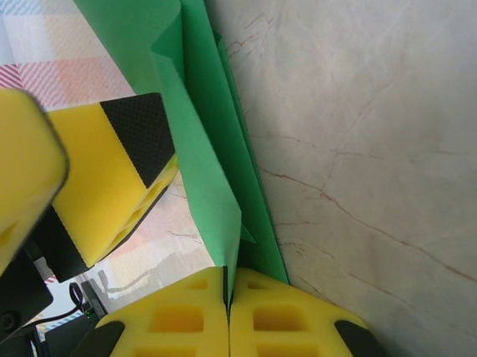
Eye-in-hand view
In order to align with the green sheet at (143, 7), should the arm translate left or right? left
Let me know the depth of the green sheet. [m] 0.087 metres
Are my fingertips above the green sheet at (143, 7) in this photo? no
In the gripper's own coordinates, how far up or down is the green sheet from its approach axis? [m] up by 0.071 metres
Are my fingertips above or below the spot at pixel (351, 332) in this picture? above
